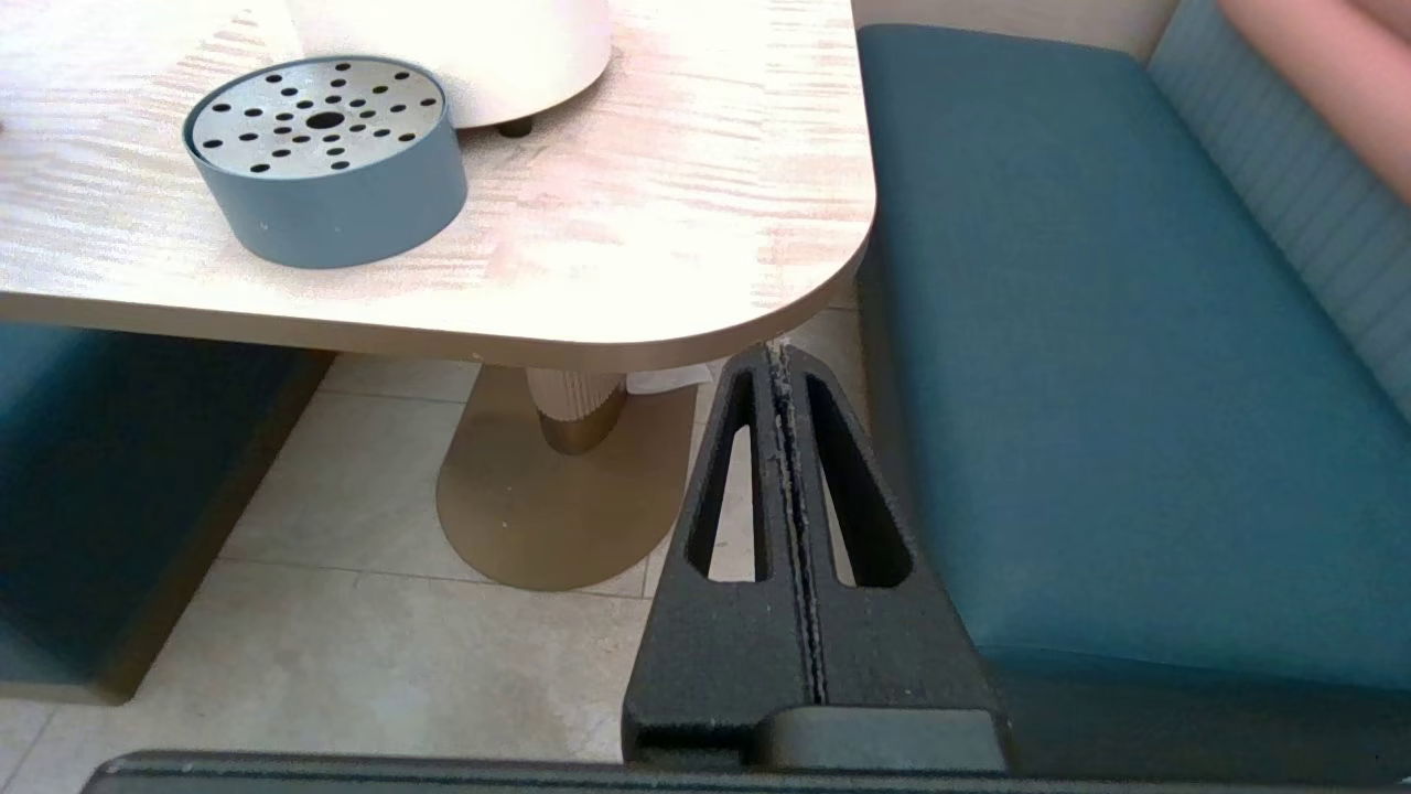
The drip tray has a width of 11.3 cm.
